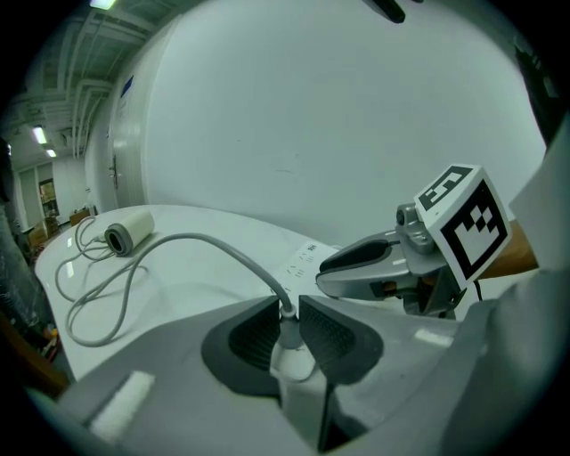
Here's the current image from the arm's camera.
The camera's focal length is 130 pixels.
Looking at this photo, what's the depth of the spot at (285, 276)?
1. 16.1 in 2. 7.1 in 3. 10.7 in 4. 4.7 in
2.

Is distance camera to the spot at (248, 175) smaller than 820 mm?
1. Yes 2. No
1.

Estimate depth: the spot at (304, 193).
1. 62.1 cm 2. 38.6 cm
2.

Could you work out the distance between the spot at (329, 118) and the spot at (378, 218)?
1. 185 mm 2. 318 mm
2.

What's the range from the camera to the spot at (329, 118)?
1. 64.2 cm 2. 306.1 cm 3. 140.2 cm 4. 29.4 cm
4.

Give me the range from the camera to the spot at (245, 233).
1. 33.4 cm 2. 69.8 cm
1.

